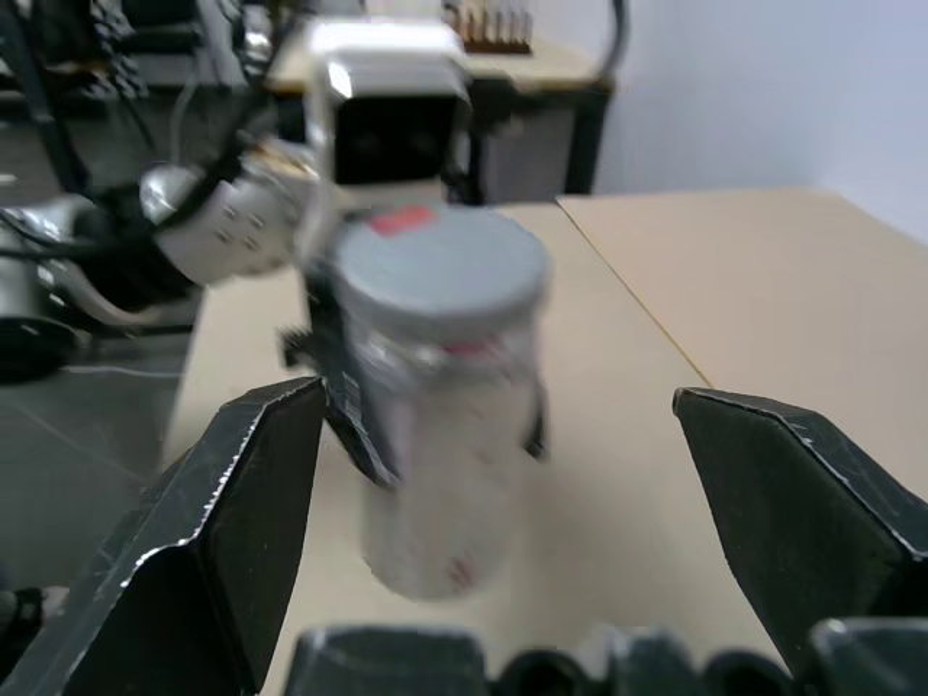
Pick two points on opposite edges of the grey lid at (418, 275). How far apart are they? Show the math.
Actual span ≈ 4.9 cm
Opposite edges: (335, 275), (547, 275)
Span in the image = 547 − 335 = 212 px
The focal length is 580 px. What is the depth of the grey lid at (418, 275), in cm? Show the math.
Distance from the camera = focal length × actual span ÷ span in the image = 580 × 4.9 ÷ 212 = 13.4 cm
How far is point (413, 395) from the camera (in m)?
0.128
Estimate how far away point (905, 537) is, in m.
0.059
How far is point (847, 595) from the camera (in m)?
0.063
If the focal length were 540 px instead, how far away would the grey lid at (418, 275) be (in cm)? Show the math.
Distance from the camera = focal length × actual span ÷ span in the image = 540 × 4.9 ÷ 212 = 12.5 cm
